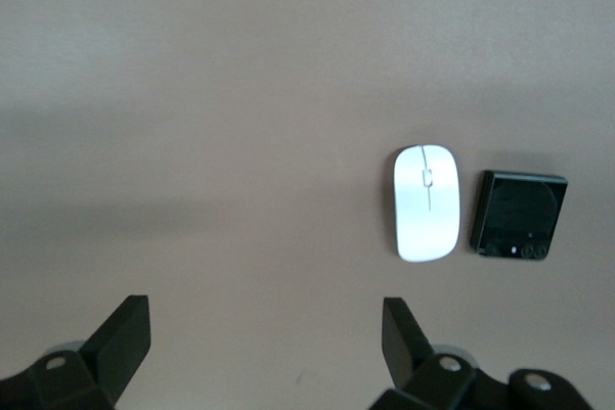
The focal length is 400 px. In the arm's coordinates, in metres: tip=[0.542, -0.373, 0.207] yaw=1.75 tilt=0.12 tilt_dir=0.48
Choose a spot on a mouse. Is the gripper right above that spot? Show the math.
Mouse: pixel (427, 195)
Spot straight below the gripper: (271, 189)
Error right in the picture ~ 0.139 m
Error up in the picture ~ -0.003 m
Picture right, in the arm's axes = (cos(yaw), sin(yaw)) = (cos(1.75), sin(1.75)) = (-0.178, 0.984)
Picture up, in the arm's axes = (-sin(yaw), cos(yaw)) = (-0.984, -0.178)
Move = error right * picture right + error up * picture up = 0.139 * (-0.178, 0.984) + (-0.003) * (-0.984, -0.178) = (-0.022, 0.137) m
Target = tip + move = (0.542, -0.373) + (-0.022, 0.137) = (0.520, -0.236) m
Length of the move = sqrt((-0.022)**2 + 0.137**2) = 0.139 m
Lined up (within 0.02 m)? 0.139 >= 0.02, so no
